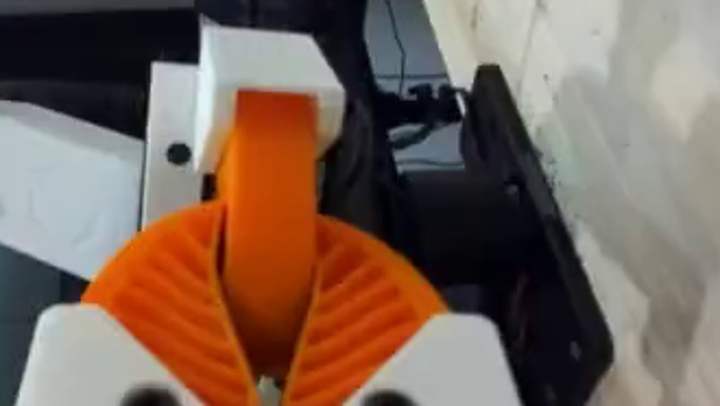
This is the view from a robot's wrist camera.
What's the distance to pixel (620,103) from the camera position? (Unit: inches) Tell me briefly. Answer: Looks like 13.8 in.
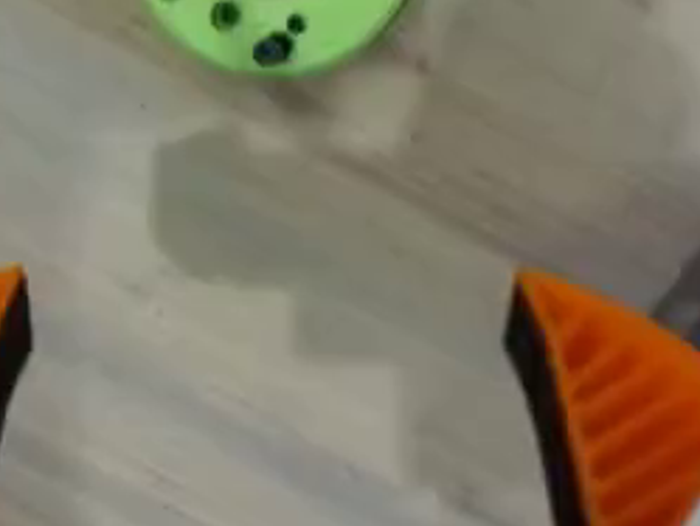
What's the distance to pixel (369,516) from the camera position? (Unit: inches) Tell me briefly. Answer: Looks like 15.0 in.
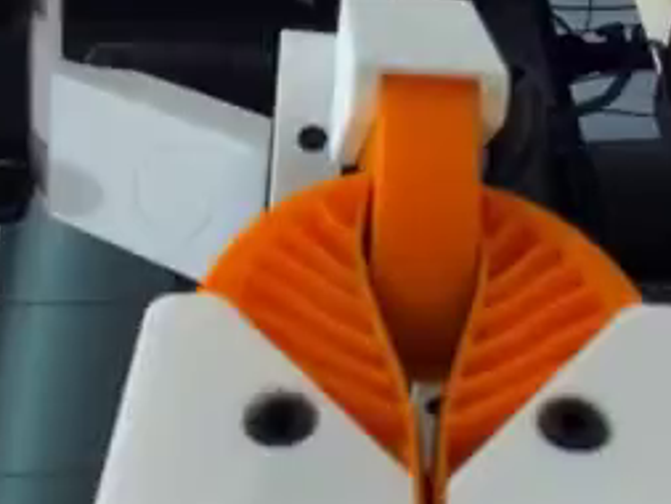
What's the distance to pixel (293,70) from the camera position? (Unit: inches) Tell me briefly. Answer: Looks like 10.3 in.
